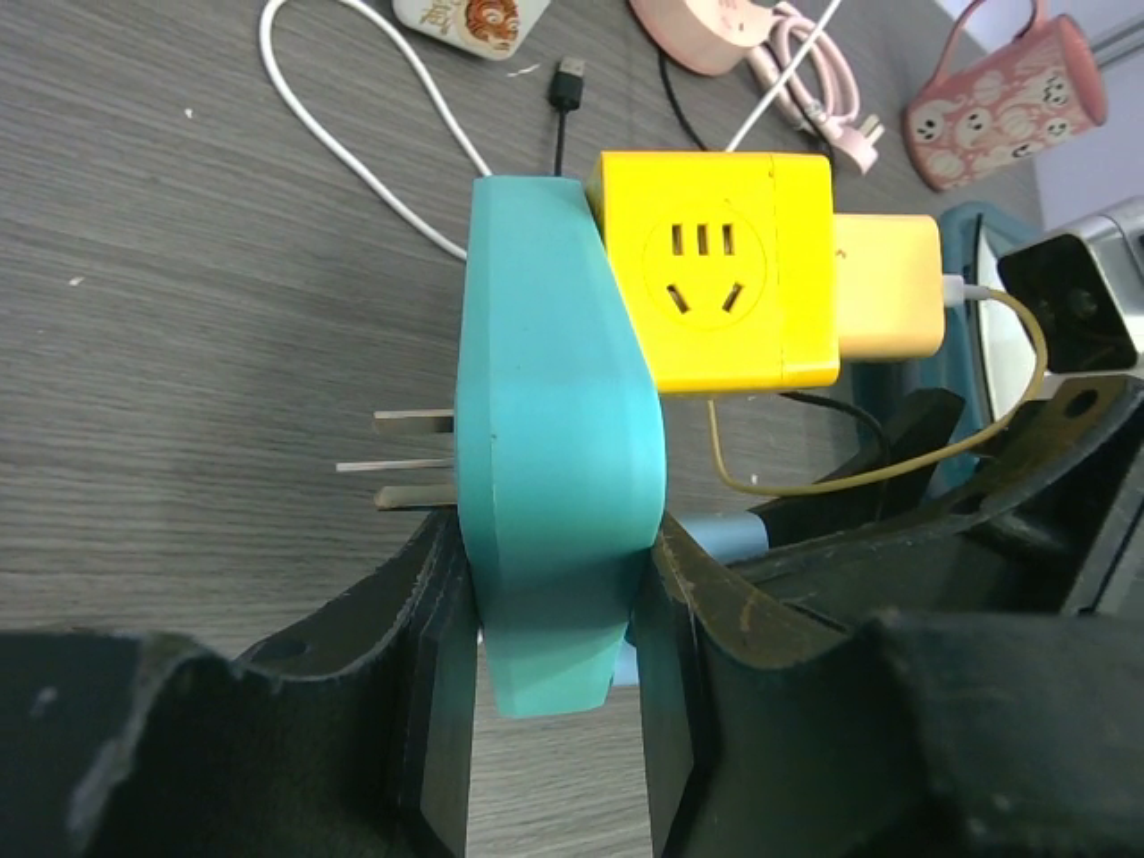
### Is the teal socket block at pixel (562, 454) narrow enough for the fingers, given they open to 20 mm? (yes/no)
no

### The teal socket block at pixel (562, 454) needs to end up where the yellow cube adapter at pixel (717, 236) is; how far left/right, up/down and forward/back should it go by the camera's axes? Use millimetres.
right 36 mm; up 50 mm; forward 58 mm

